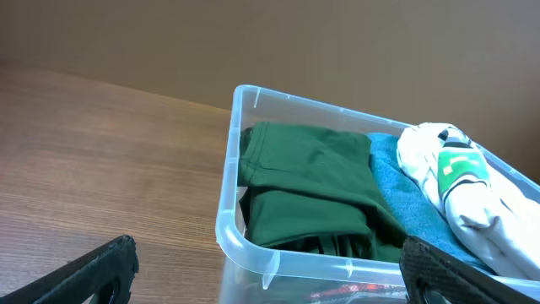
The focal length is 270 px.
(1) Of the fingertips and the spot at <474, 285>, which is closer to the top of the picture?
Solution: The fingertips.
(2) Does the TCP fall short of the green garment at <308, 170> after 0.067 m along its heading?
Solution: Yes.
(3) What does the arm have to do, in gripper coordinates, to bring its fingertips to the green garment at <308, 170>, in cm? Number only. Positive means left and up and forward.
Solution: -3.2, -4.1, 12.8
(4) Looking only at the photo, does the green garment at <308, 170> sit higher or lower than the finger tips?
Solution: Higher.
